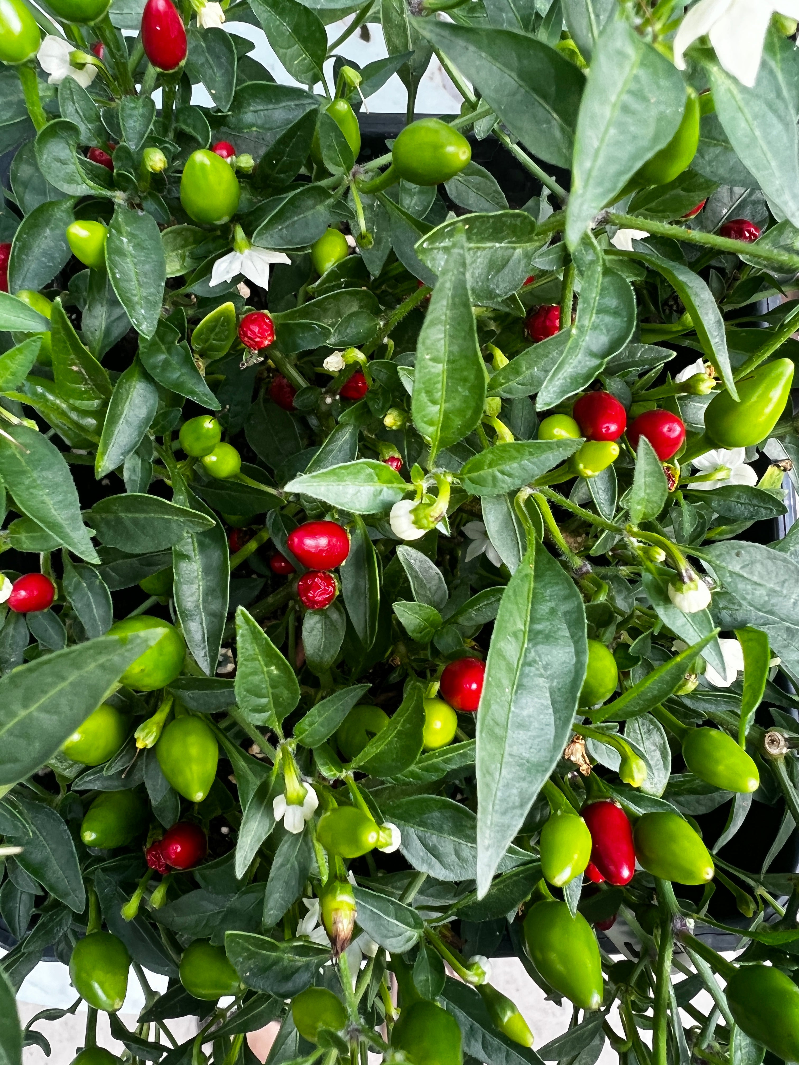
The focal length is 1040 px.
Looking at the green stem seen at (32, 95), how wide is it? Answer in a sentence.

The physical width of the green stem seen at (32, 95) comes out to 0.3 cm.

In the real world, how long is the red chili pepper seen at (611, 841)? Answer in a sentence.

Tip to tip, the red chili pepper seen at (611, 841) measures about 2.2 cm.

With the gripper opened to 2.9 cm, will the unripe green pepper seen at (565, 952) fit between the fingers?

yes

